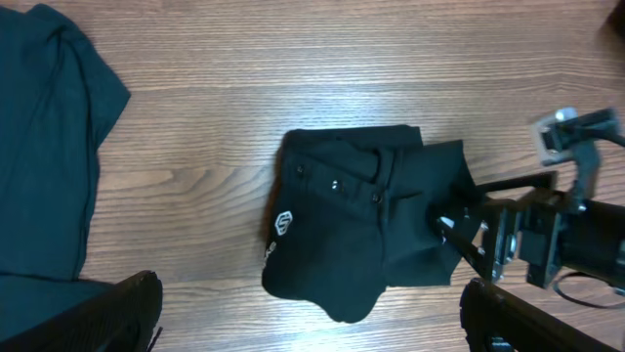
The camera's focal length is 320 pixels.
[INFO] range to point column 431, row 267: 32.7 centimetres
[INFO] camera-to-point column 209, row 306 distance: 34.9 centimetres
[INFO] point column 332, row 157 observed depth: 30.1 centimetres
